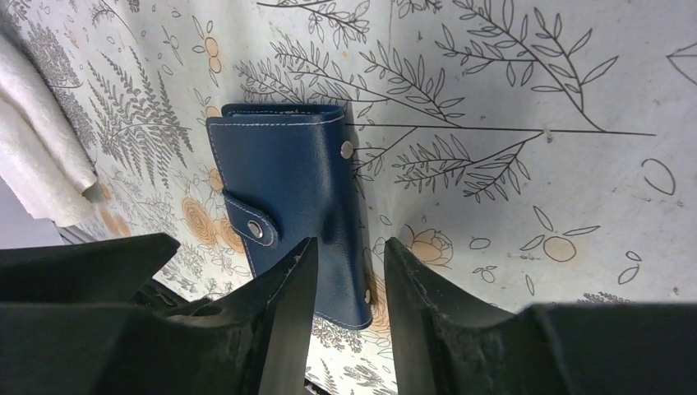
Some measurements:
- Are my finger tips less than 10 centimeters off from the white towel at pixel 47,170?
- no
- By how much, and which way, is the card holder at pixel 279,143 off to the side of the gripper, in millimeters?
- Estimate: 29 millimeters left.
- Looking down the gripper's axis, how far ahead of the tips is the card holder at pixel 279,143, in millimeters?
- The card holder at pixel 279,143: 29 millimeters.
